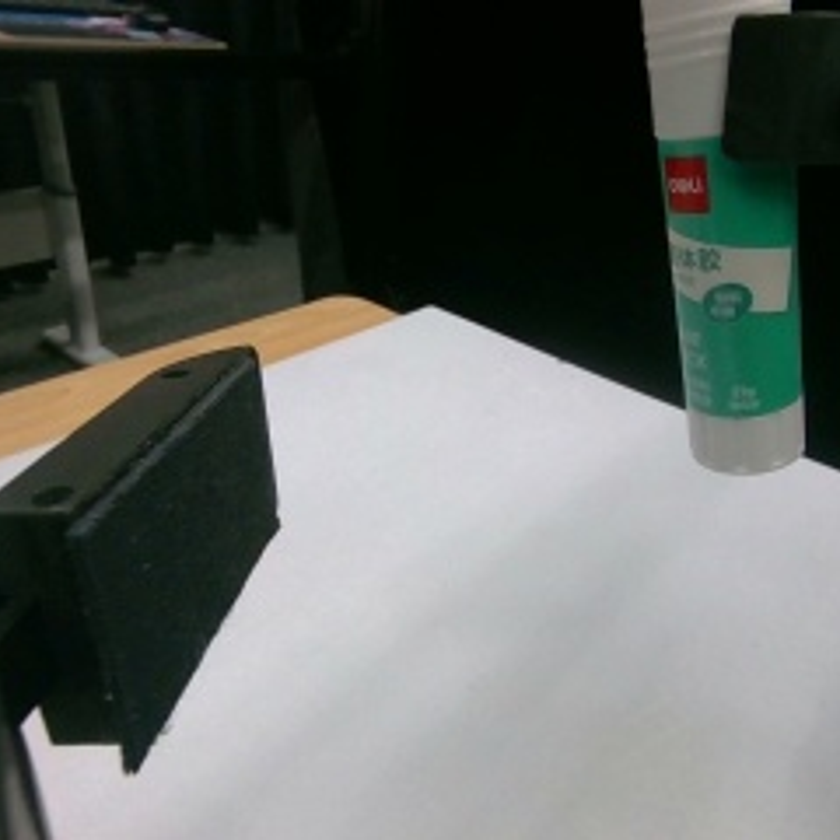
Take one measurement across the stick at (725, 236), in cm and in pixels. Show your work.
Actual size ≈ 2.3 cm
Edges: (668, 239), (794, 233)
Size in the image = √((794 − 668)² + (239 − 233)²) = 126 px
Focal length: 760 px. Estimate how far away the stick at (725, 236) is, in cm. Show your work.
Depth = focal length × actual size ÷ size in the image = 760 × 2.3 ÷ 126 = 13.9 cm
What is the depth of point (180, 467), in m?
0.078
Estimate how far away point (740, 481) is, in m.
0.440
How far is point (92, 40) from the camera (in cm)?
110.3
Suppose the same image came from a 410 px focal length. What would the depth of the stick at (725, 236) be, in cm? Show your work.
Depth = focal length × actual size ÷ size in the image = 410 × 2.3 ÷ 126 = 7.5 cm
